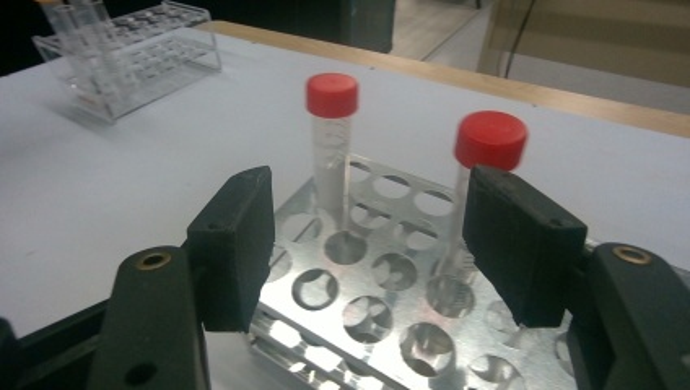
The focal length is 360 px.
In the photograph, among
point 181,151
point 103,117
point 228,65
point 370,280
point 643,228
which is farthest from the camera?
point 228,65

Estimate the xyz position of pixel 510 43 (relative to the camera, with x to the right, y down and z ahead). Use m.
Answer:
(0.650, -0.598, 1.382)

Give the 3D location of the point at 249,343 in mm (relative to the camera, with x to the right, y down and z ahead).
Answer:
(-52, 81, 193)

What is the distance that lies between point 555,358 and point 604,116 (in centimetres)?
40.3

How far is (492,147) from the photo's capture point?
101 mm

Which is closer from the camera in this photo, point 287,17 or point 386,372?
point 386,372

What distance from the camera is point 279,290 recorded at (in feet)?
0.455

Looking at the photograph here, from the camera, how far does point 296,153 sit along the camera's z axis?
1.075ft

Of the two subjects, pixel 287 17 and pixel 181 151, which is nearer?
pixel 181 151

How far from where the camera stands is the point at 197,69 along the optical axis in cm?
45.6

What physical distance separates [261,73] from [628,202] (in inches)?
16.14

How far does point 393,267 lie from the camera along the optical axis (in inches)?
5.69

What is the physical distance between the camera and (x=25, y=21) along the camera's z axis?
2.665 feet

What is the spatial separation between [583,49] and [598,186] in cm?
127.4

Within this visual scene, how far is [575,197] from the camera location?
0.924ft

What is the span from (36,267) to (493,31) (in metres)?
1.572

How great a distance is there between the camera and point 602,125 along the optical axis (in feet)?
1.174

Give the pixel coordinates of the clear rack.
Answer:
(139,49)
